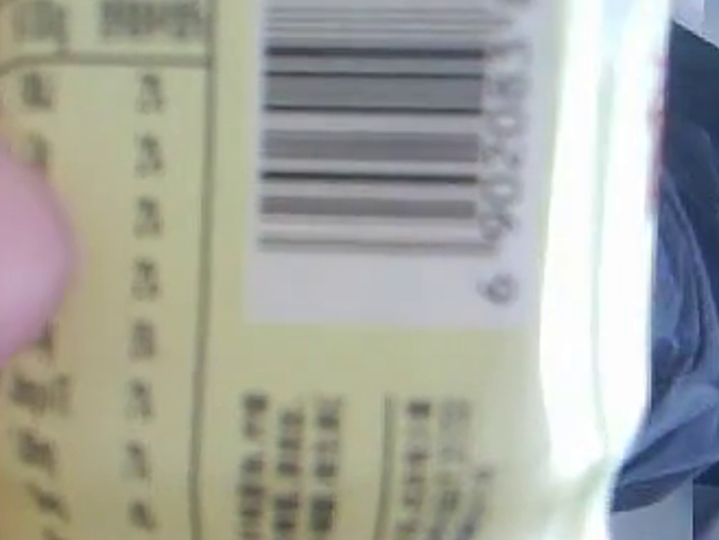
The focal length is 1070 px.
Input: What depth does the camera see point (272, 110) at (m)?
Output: roughly 0.073 m
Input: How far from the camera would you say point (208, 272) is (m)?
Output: roughly 0.073 m
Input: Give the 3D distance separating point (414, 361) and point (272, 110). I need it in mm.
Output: roughly 20 mm
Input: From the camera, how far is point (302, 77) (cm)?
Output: roughly 7.2 cm
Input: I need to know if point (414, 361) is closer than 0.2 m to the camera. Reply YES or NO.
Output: YES
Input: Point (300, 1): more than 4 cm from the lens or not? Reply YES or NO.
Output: YES
